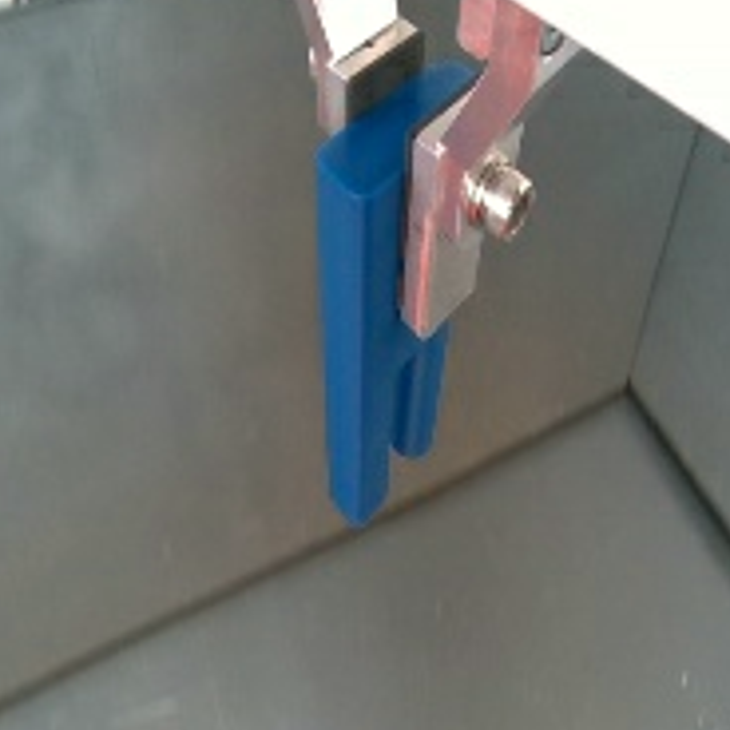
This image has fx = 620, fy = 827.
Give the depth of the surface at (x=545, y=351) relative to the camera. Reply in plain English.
334 mm or so.
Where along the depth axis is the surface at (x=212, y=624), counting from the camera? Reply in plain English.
Roughly 290 mm.
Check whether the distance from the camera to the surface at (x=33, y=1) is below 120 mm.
No
